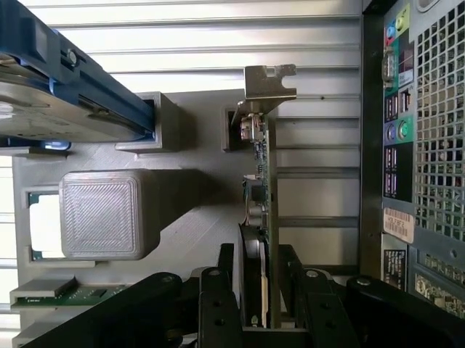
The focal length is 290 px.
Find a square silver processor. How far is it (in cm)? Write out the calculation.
Location: (110, 221)
Endpoints: (60, 217), (157, 213)
Span in the image = √((157 − 60)² + (217 − 213)²) = 97 px
Real span ≈ 2.9 cm
Depth = focal length × real span / span in the image = 290 × 2.9 / 97 = 8.7 cm
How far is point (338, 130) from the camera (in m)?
0.23
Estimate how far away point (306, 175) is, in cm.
23.0
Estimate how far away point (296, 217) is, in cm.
23.1
